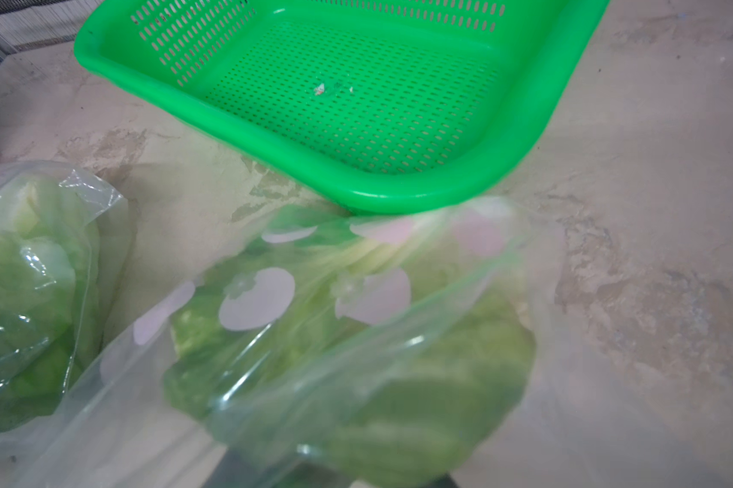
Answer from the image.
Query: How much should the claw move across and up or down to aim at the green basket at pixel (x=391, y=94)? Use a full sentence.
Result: To center the green basket on the tool axis, the gripper moves 56 millimetres to the right and 83 millimetres up.
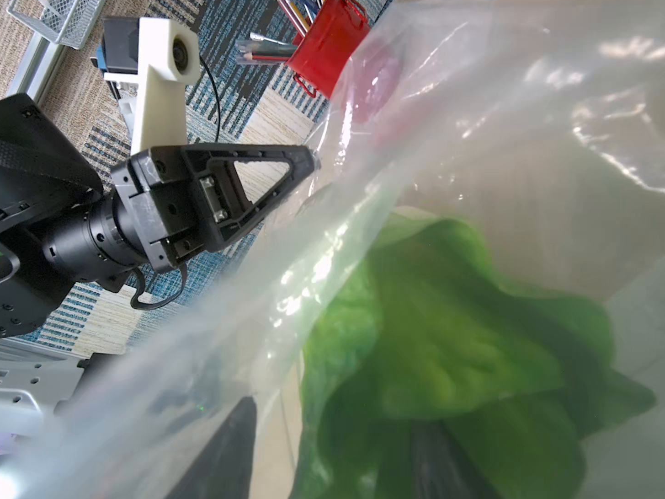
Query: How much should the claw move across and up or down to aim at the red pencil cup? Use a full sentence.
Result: To center the red pencil cup on the tool axis, the gripper moves 4 millimetres to the right and 126 millimetres up.
